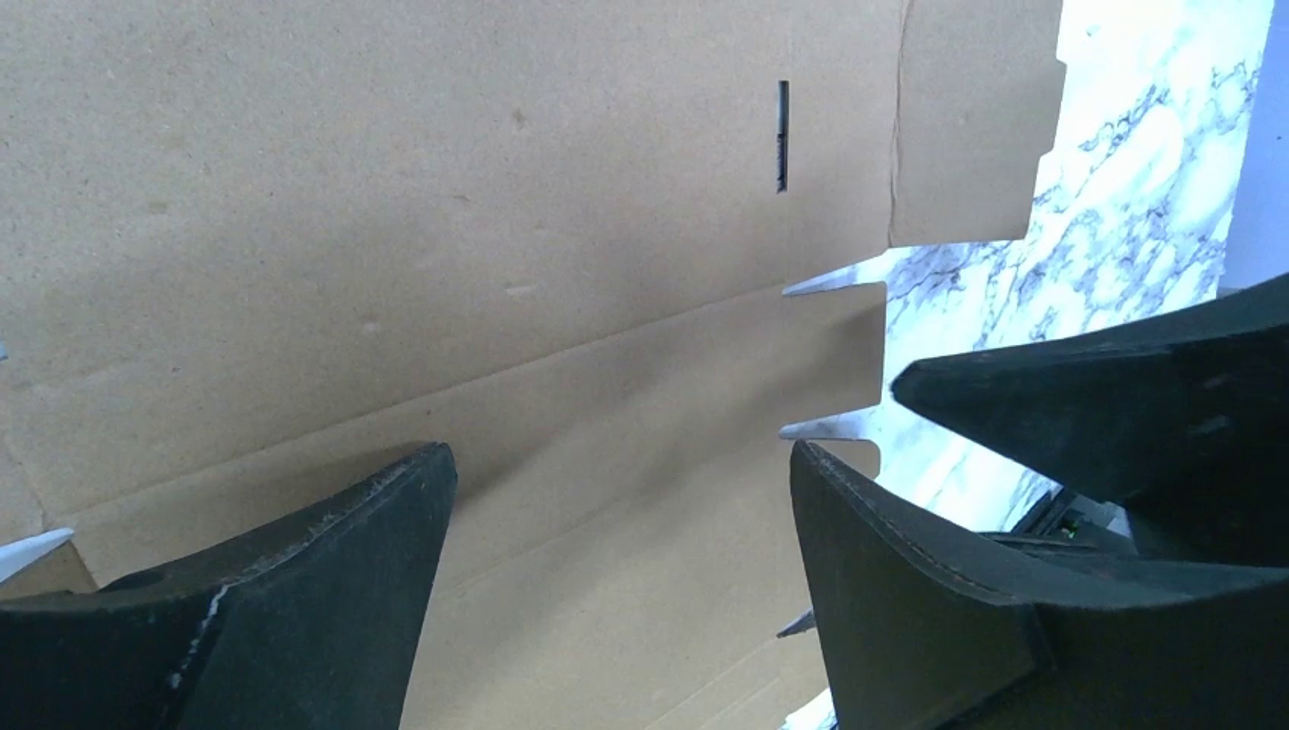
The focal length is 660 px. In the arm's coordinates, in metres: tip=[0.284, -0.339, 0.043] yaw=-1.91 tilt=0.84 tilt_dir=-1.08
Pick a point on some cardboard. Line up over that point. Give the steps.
Cardboard: at (395, 224)
Spot straight below the gripper: (558, 421)
Gap right in the picture ≈ -0.036 m
Gap up in the picture ≈ 0.051 m
Picture right, in the arm's axes = (cos(yaw), sin(yaw)) = (cos(-1.91), sin(-1.91)) = (-0.333, -0.943)
Picture up, in the arm's axes = (-sin(yaw), cos(yaw)) = (0.943, -0.333)
Move = gap right × picture right + gap up × picture up = -0.036 × (-0.333, -0.943) + 0.051 × (0.943, -0.333) = (0.060, 0.017) m
New position = tip + move = (0.284, -0.339) + (0.060, 0.017) = (0.344, -0.322) m
Length of the move = √(0.060² + 0.017²) = 0.062 m
Lined up before moving (within 0.02 m)? 0.062 ≥ 0.02, so no
